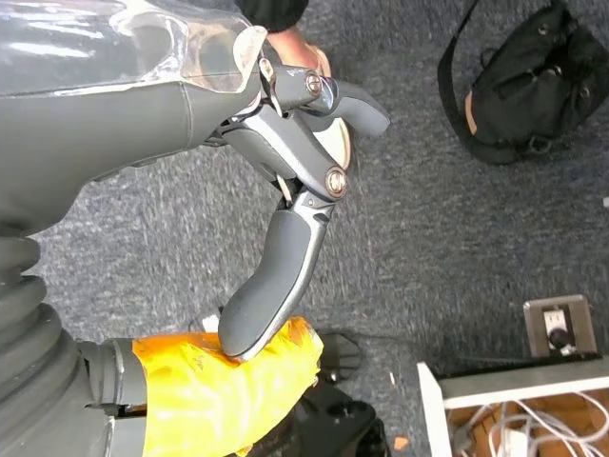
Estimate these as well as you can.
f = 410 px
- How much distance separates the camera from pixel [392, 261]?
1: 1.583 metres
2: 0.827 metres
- 2: 0.827 metres
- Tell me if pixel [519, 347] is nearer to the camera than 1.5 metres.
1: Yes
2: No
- 1: Yes
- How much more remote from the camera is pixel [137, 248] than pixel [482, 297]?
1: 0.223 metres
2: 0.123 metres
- 2: 0.123 metres
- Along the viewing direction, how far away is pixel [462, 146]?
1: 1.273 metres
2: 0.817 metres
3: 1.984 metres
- 2: 0.817 metres
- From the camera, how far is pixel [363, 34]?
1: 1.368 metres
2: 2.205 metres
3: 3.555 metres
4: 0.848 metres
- 4: 0.848 metres
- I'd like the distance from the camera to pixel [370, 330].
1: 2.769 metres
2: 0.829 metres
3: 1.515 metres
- 2: 0.829 metres
